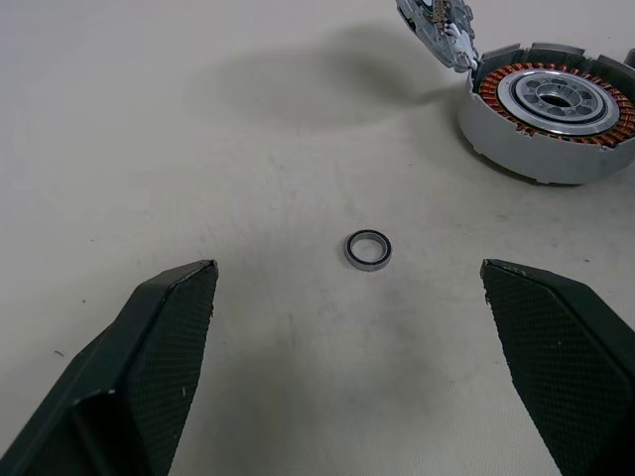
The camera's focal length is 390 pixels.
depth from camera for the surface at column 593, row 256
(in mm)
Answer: 160 millimeters.
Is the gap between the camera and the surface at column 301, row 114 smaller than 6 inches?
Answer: No.
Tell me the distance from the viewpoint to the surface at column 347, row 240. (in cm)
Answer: 16.6 centimeters.
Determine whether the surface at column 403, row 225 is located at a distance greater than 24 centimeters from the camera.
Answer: No.
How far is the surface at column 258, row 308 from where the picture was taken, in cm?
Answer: 14.9 centimeters.
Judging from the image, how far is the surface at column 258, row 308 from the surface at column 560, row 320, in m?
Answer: 0.103 meters.
